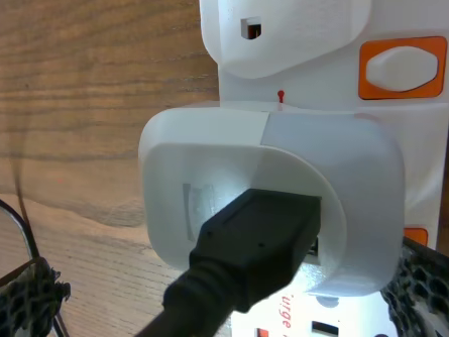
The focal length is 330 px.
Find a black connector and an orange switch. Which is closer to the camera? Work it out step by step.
Black connector: pixel (254, 238), depth ≈ 5.1 cm
Orange switch: pixel (403, 67), depth ≈ 8.5 cm
Depths: 5.1 < 8.5
Closer: black connector
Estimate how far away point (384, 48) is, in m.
0.085
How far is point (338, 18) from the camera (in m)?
0.085
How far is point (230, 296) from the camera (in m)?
0.043
